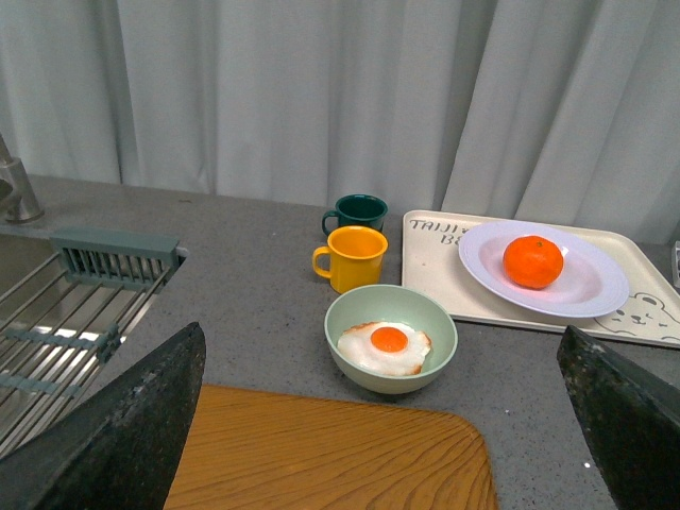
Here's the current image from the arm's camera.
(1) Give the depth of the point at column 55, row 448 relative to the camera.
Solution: 61 millimeters from the camera.
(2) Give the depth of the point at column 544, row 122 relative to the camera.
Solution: 644 millimeters from the camera.
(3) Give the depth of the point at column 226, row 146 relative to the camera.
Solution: 726 millimeters from the camera.
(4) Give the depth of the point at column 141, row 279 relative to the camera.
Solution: 654 millimeters from the camera.
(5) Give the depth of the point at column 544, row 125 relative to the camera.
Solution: 645 millimeters from the camera.
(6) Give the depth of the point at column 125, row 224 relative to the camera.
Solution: 687 millimeters from the camera.
